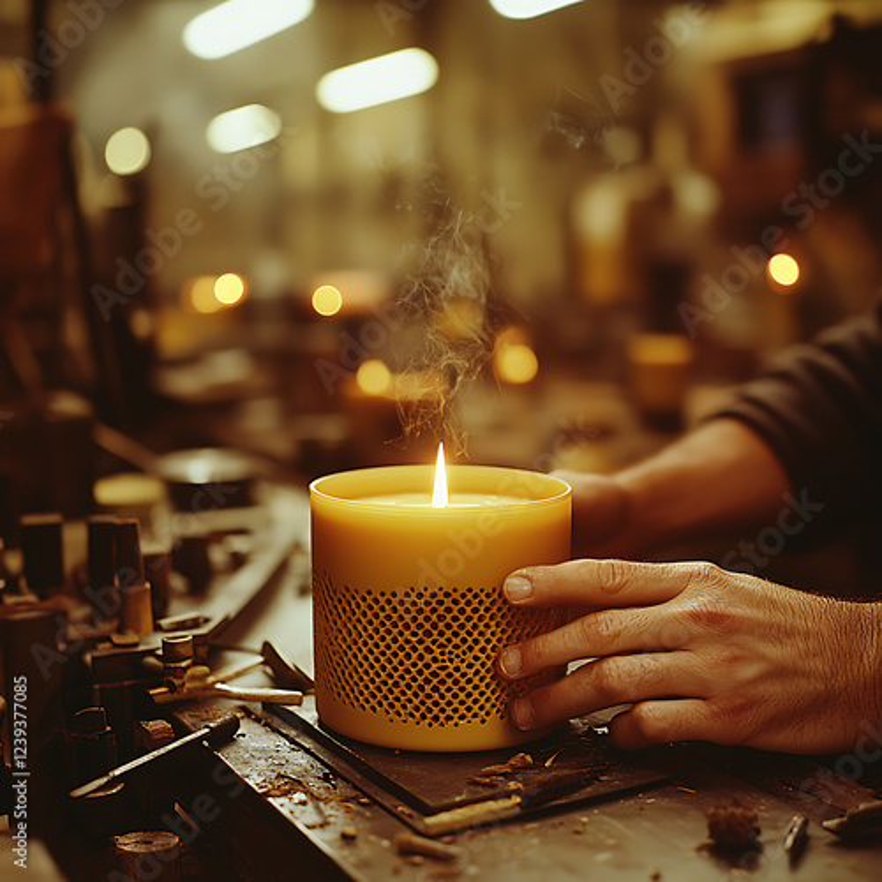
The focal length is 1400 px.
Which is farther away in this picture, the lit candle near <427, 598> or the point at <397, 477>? The point at <397, 477>.
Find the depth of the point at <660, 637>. 63.4 centimeters.
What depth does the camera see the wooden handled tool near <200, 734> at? 64.0 centimeters.
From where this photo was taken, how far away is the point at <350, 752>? 62.4 centimeters.
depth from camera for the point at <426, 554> 60.7 centimeters.
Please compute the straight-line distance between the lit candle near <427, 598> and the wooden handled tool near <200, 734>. 12.7 centimeters.
